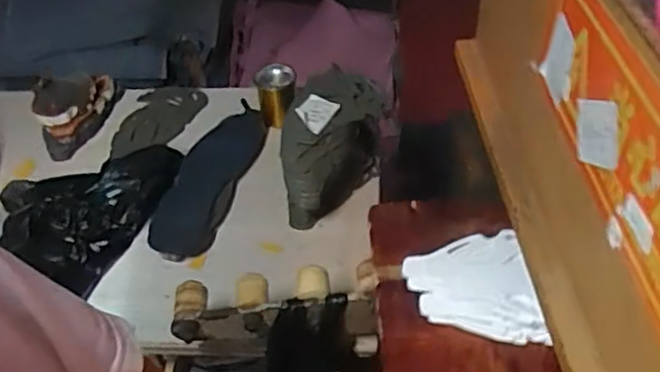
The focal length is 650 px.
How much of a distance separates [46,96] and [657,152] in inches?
42.07

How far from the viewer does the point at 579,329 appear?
55.9 centimetres

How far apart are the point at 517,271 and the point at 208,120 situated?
2.331ft

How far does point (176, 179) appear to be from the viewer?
1073mm

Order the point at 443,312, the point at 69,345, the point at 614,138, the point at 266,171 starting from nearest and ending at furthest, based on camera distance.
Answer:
the point at 69,345
the point at 614,138
the point at 443,312
the point at 266,171

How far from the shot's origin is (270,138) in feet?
3.80

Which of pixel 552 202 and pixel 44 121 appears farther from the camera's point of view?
pixel 44 121

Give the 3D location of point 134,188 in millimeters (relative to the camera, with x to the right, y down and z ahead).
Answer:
(-298, 4, 987)

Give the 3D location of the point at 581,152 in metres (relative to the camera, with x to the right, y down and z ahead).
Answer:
(0.204, -0.027, 0.522)

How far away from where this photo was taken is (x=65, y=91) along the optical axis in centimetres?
118.7

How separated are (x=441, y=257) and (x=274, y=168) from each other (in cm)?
44.8

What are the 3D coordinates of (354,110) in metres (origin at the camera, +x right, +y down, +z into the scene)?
(0.036, -0.111, 0.949)

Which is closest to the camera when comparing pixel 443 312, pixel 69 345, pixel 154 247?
pixel 69 345

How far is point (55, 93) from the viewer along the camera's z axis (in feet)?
3.88

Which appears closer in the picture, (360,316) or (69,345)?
(69,345)

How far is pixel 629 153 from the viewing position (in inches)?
17.56

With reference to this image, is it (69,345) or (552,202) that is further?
(552,202)

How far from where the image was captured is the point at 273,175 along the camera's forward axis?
3.580 ft

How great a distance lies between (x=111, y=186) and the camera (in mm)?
983

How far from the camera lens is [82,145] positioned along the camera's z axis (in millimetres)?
1185

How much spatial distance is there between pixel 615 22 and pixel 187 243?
70.5 centimetres

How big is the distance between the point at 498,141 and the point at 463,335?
0.721 feet

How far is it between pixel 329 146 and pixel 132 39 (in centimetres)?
109.8
